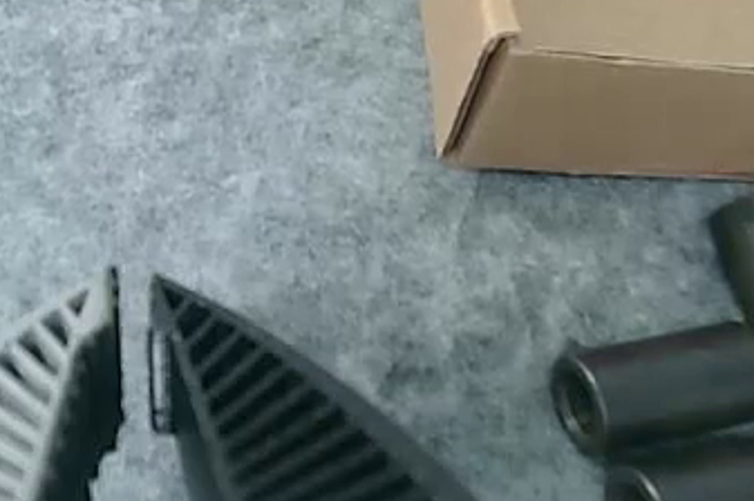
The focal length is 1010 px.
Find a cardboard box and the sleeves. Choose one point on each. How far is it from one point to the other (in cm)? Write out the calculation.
Cardboard box: pixel (683, 119), depth ≈ 19.8 cm
Sleeves: pixel (665, 388), depth ≈ 17.3 cm
Offset in the image plane ≈ 4.8 cm
Depth offset = 19.8 - 17.3 = 2.5 cm
Total distance = √(offset in the image plane² + depth offset²) = √(4.8² + 2.5²) = 5.4 cm
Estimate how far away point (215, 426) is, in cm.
10.4
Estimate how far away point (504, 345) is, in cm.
20.0
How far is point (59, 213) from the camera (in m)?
0.215
